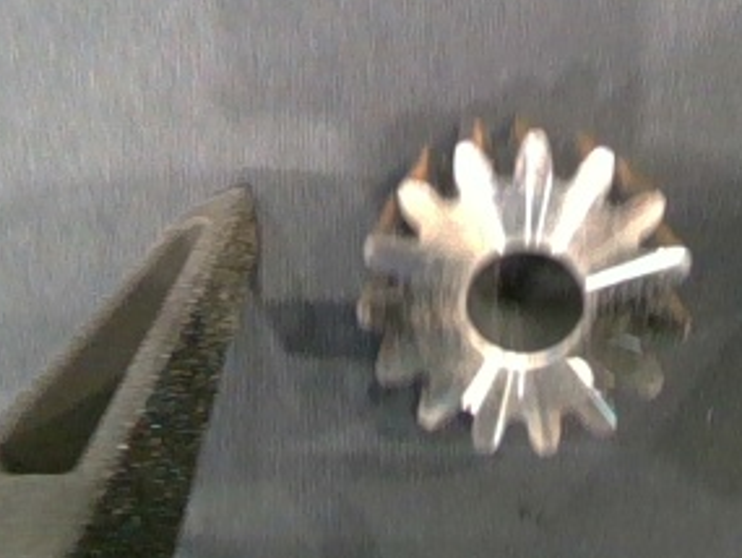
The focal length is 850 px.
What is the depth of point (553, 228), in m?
0.108
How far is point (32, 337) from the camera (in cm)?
13.5
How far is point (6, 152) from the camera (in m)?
0.126
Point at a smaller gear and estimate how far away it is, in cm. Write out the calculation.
Location: (519, 303)
Edge pixels: (369, 281), (676, 299)
Apparent size = √((676 - 369)² + (299 - 281)²) = 308 px
True size ≈ 4.0 cm
Depth = focal length · true size / apparent size = 850 · 4.0 / 308 = 11.0 cm
